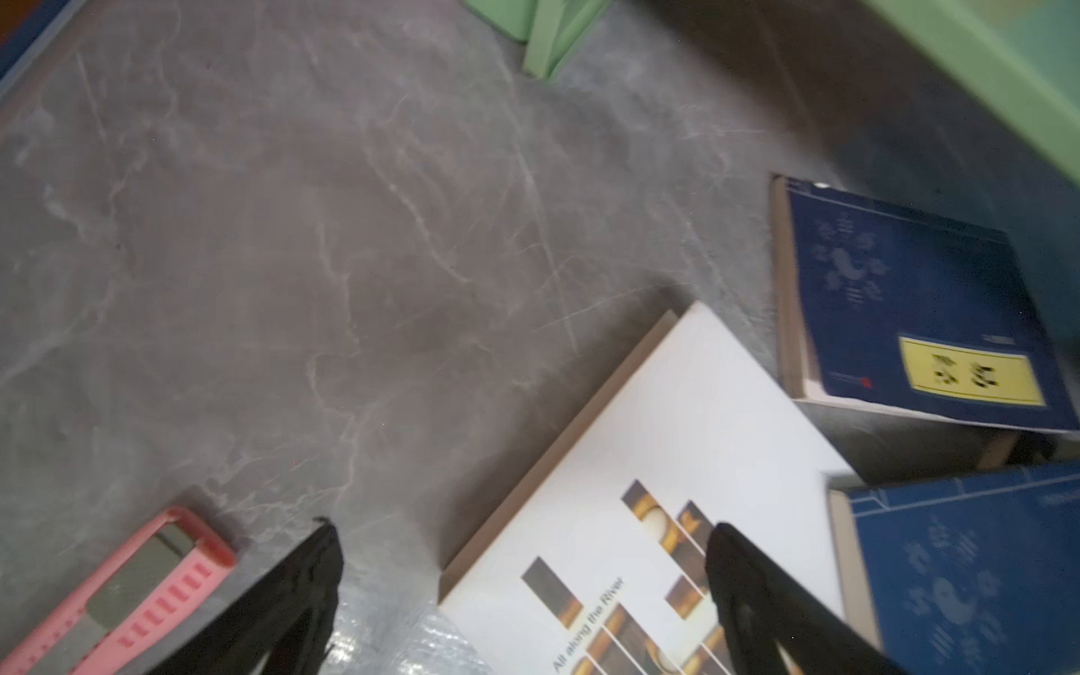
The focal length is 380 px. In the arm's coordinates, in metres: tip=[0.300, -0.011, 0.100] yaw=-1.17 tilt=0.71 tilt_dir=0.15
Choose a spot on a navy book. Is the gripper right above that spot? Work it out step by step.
Navy book: pixel (913, 331)
Spot straight below the gripper: (484, 489)
Gap right in the image ~ 0.261 m
Gap up in the image ~ 0.077 m
Image right, in the arm's axes = (cos(yaw), sin(yaw)) = (cos(-1.17), sin(-1.17)) = (0.390, -0.921)
Image up, in the arm's axes = (-sin(yaw), cos(yaw)) = (0.921, 0.390)
Move = gap right * image right + gap up * image up = 0.261 * (0.390, -0.921) + 0.077 * (0.921, 0.390) = (0.173, -0.210) m
Goal = tip + move = (0.300, -0.011) + (0.173, -0.210) = (0.473, -0.221) m
Distance to move = sqrt(0.173**2 + (-0.210)**2) = 0.272 m
Lined up (within 0.02 m)? 0.272 >= 0.02, so no
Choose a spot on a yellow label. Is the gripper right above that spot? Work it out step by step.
Yellow label: pixel (950, 371)
Spot straight below the gripper: (484, 489)
Gap right in the image ~ 0.283 m
Gap up in the image ~ 0.055 m
Image right, in the arm's axes = (cos(yaw), sin(yaw)) = (cos(-1.17), sin(-1.17)) = (0.390, -0.921)
Image up, in the arm's axes = (-sin(yaw), cos(yaw)) = (0.921, 0.390)
Move = gap right * image right + gap up * image up = 0.283 * (0.390, -0.921) + 0.055 * (0.921, 0.390) = (0.161, -0.239) m
Goal = tip + move = (0.300, -0.011) + (0.161, -0.239) = (0.461, -0.250) m
Distance to move = sqrt(0.161**2 + (-0.239)**2) = 0.288 m
Lined up (within 0.02 m)? 0.288 >= 0.02, so no
